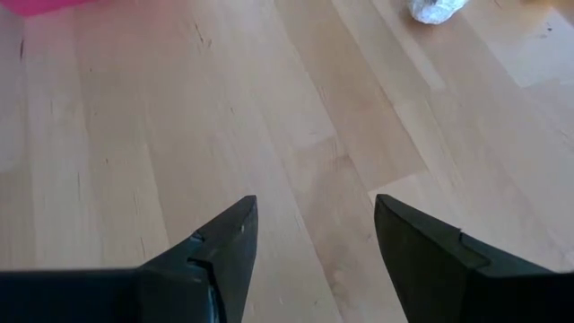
[INFO] camera proximity the spot at pixel (38, 56) vs the spot at pixel (198, 153): the spot at pixel (198, 153)
[INFO] the spot at pixel (378, 182)–the spot at pixel (198, 153) distance: 13.4 centimetres
[INFO] depth of the spot at pixel (447, 164): 20.2 centimetres
[INFO] the spot at pixel (378, 182) observed depth: 20.2 centimetres
[INFO] the spot at pixel (175, 213) depth estimate: 20.7 centimetres
[INFO] the spot at pixel (411, 141) depth: 21.1 centimetres
[INFO] dist the spot at pixel (38, 56) to the spot at pixel (447, 164): 36.7 centimetres
[INFO] the spot at pixel (283, 284) camera distance: 18.5 centimetres
